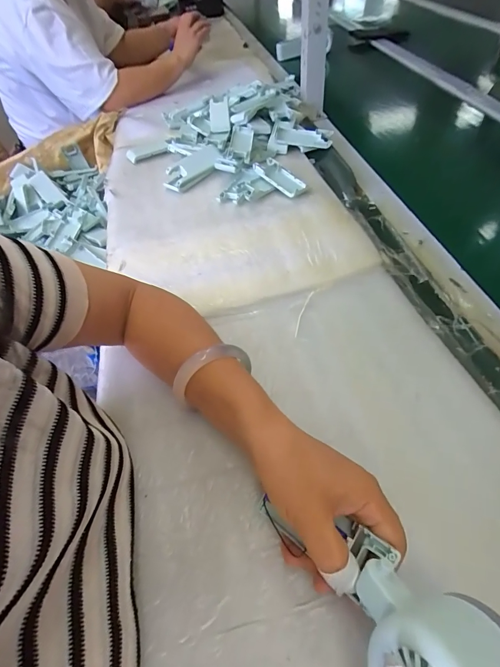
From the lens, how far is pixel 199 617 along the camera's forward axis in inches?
9.56

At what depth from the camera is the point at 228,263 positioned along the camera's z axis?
46.3 centimetres

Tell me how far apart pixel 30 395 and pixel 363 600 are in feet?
0.744

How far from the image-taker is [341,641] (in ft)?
0.740

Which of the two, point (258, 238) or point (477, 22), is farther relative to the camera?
point (477, 22)

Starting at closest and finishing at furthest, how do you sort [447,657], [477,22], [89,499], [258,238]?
[447,657] < [89,499] < [258,238] < [477,22]

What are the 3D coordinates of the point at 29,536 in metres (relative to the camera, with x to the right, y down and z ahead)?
(-0.112, 0.103, 0.178)

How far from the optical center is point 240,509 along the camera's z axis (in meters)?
0.285

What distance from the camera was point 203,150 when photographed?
2.076 ft

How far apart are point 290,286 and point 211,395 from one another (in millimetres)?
201

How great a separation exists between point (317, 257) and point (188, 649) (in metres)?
0.390

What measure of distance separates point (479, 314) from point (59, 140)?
87.6cm

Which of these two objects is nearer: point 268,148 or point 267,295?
point 267,295

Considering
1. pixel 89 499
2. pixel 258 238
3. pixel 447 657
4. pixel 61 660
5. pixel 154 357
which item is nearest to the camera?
pixel 447 657

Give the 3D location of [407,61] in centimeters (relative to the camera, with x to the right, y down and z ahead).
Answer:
(45.8, -78.9, 101.1)

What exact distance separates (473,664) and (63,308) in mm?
306

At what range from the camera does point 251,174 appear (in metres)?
0.593

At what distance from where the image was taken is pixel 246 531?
0.903 feet

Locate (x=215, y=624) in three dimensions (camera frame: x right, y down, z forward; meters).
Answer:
(-0.024, 0.198, 0.240)

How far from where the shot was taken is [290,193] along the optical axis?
540 mm

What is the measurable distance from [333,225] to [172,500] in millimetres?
392

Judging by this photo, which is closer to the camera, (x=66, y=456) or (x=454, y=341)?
(x=66, y=456)

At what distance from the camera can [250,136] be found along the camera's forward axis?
634mm
